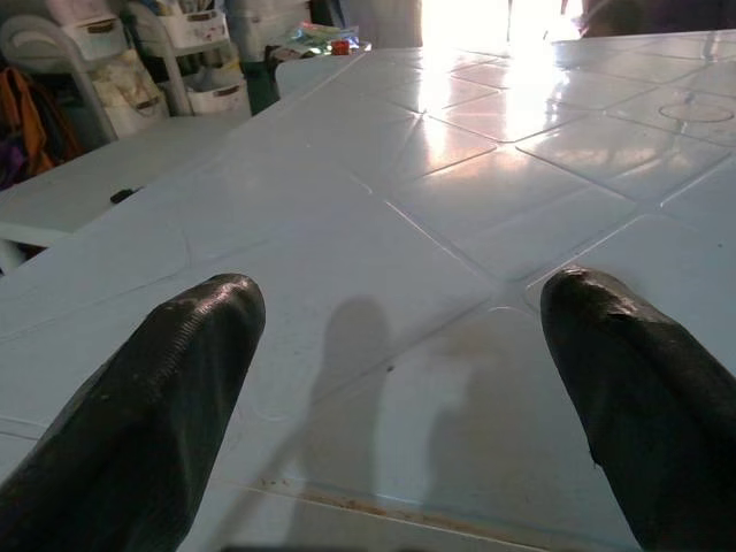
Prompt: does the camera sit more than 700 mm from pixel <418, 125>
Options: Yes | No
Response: No

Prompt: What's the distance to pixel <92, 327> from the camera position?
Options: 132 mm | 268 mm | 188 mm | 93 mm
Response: 188 mm

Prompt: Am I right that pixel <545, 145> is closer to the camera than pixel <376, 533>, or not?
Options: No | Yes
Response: No

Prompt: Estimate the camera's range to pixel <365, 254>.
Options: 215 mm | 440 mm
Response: 215 mm

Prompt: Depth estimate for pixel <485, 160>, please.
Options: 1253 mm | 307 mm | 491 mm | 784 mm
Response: 307 mm

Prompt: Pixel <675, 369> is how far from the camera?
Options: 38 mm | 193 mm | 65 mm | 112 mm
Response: 65 mm

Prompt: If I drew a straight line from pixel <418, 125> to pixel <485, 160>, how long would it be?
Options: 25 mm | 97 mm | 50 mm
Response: 97 mm

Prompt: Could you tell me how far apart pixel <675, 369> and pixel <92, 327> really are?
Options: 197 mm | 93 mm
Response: 197 mm

